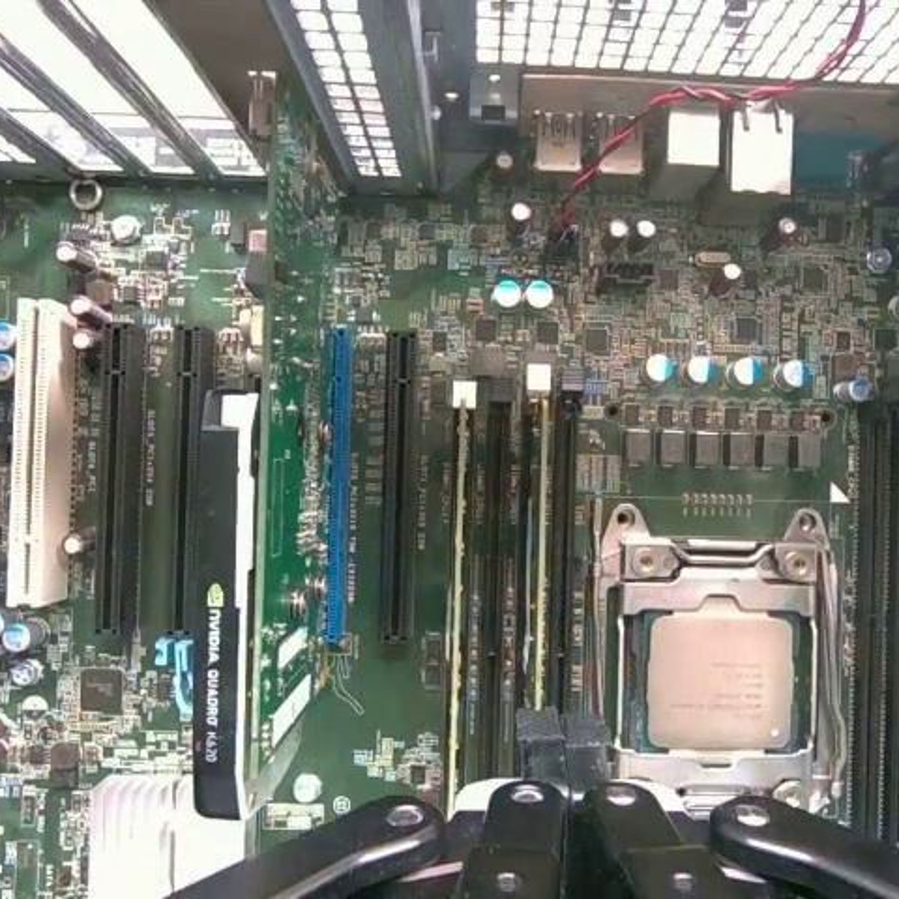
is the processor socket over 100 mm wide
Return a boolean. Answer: false
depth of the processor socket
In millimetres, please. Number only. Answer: 218
